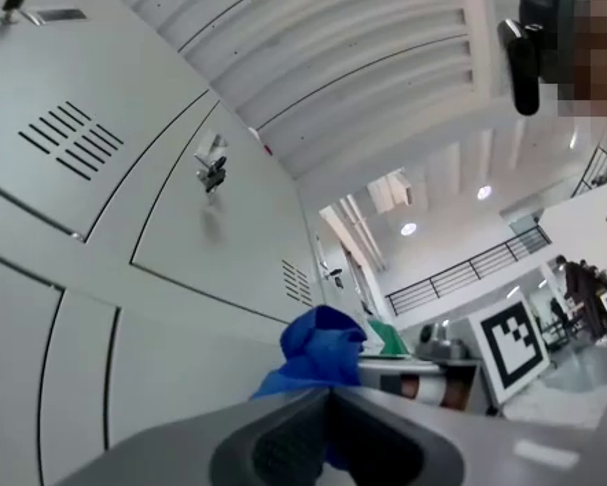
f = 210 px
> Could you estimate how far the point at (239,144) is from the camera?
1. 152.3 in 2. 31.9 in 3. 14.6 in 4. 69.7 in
3.
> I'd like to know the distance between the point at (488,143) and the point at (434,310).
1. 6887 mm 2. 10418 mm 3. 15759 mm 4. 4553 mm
4.
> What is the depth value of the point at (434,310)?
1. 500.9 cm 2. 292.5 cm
1.
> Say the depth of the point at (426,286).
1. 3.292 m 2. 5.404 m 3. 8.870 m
2.
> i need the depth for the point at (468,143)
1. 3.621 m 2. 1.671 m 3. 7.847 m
1.
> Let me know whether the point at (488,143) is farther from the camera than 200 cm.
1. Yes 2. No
1.
